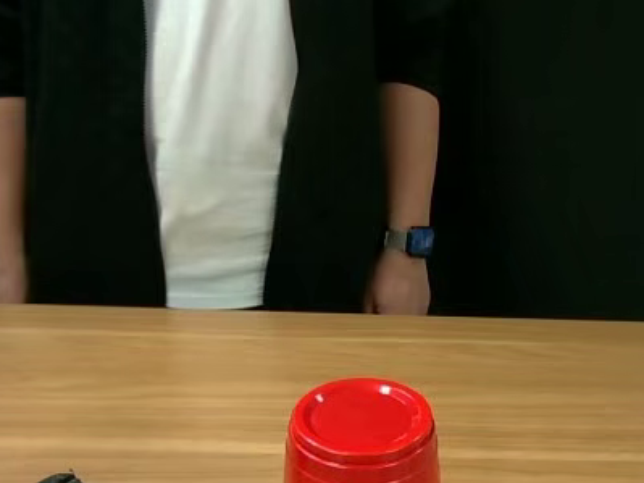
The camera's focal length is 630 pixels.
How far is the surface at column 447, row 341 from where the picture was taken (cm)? Estimated at 59.2 cm.
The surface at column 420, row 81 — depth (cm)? Roughly 69.4 cm.
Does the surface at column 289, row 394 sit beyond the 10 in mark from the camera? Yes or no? Yes
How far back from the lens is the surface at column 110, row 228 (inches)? Maybe 28.1 in.
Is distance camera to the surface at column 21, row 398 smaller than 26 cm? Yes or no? No
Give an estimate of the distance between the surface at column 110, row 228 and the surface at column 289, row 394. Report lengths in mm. About 322 mm.
